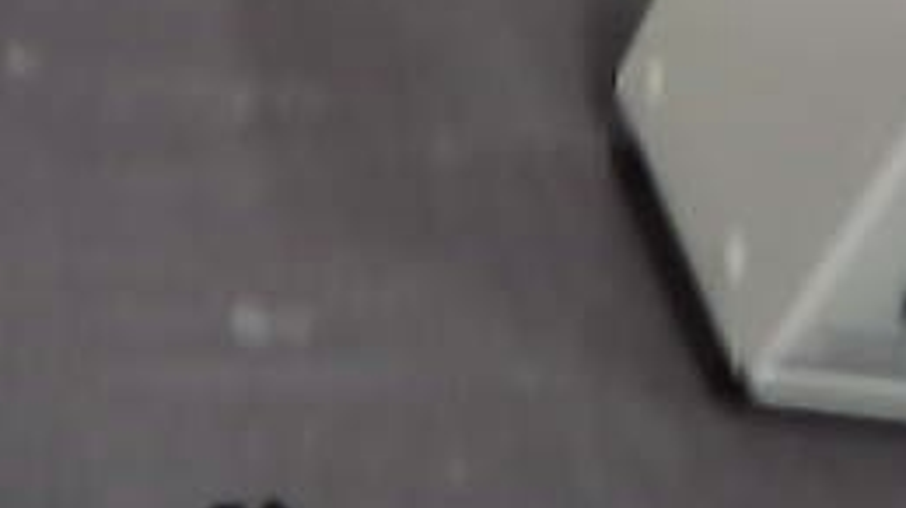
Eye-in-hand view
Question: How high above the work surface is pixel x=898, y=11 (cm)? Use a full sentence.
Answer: Pixel x=898, y=11 is 17.2 centimeters above the work surface.

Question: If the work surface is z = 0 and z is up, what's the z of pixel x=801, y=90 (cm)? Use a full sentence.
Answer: Measured up from the work surface, pixel x=801, y=90 is at 11.9 centimeters.

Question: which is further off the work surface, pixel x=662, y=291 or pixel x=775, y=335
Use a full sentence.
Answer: The one that's higher is pixel x=775, y=335.

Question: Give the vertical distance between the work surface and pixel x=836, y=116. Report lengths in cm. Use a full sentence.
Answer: Measured up from the work surface, pixel x=836, y=116 is at 12.7 centimeters.

